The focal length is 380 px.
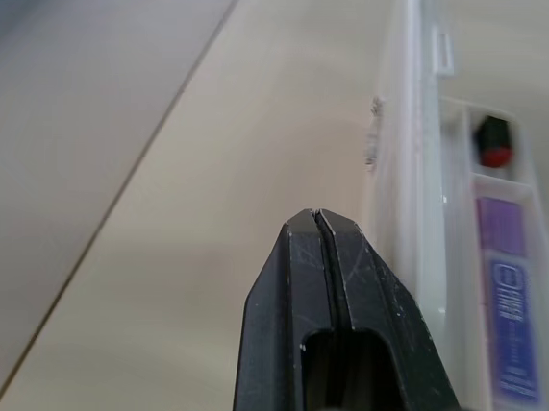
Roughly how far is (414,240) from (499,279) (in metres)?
0.13

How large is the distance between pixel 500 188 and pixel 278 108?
14.3 cm

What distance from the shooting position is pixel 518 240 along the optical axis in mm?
193

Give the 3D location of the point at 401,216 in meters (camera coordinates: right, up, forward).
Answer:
(0.031, -0.003, 0.091)

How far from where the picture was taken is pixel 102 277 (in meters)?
0.18

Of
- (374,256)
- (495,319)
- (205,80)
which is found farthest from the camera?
(205,80)

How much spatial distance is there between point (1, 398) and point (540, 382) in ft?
0.75

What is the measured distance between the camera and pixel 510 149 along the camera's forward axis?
225 mm

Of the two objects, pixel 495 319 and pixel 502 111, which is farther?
pixel 502 111

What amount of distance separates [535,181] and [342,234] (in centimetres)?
21.5

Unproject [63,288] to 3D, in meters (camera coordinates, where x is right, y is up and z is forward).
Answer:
(-0.095, -0.038, 0.174)

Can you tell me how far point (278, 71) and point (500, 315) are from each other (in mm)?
199

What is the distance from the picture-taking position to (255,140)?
0.23 m

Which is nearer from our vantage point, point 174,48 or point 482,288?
point 482,288

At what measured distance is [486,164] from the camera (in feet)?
0.76

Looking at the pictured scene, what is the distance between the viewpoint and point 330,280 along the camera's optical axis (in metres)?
0.07

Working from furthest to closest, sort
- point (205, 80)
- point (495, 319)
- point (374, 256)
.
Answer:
point (205, 80) > point (495, 319) > point (374, 256)

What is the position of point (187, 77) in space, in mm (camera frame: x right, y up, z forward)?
(-58, 86, 254)

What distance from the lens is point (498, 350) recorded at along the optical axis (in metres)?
0.16

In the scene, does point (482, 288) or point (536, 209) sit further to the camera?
point (536, 209)

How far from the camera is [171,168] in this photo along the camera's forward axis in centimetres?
21.3

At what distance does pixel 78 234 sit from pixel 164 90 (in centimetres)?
10.9

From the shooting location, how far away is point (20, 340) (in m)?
0.16
